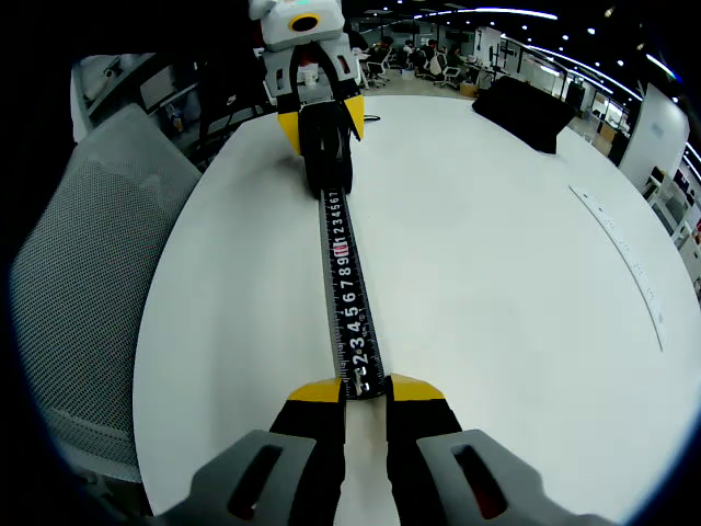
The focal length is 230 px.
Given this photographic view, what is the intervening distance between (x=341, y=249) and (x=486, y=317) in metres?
0.114

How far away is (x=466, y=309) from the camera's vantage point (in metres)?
0.145

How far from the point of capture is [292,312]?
0.152 metres

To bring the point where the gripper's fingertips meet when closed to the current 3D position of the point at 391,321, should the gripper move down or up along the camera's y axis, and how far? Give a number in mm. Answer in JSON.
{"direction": "up", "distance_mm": 29}

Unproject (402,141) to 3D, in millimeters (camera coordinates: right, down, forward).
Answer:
(61, -181, 290)

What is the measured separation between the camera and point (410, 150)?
27.3 cm

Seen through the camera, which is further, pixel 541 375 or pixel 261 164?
pixel 261 164

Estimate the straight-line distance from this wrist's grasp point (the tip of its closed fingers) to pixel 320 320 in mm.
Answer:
47

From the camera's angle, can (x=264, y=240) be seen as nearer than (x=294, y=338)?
No

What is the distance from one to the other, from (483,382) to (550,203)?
0.796 ft

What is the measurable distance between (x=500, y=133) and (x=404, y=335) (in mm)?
440

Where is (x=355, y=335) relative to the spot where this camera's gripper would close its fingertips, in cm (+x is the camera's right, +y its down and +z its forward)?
(-0.6, -2.3, 0.6)

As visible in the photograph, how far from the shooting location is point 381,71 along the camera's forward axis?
3097 mm

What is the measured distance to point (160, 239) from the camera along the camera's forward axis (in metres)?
0.224

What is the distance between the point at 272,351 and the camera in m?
0.137

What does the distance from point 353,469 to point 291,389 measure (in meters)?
0.061

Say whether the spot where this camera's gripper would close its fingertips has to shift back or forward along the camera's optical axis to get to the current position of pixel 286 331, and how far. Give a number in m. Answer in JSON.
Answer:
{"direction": "forward", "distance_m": 0.019}

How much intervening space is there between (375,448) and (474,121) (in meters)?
0.535

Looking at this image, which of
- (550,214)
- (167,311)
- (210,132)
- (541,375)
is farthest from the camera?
(210,132)

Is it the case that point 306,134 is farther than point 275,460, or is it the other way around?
point 306,134

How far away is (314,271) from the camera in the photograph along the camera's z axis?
0.171 meters

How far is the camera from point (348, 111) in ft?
0.626

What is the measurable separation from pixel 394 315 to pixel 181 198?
349 mm

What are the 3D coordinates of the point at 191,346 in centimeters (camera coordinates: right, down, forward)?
(-13.1, 6.0, 13.8)

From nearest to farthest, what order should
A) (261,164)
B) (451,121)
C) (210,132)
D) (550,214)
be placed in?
(550,214), (261,164), (451,121), (210,132)

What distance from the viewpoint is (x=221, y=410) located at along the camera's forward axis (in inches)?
4.42

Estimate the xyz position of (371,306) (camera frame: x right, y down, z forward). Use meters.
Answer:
(0.008, 0.024, 0.152)
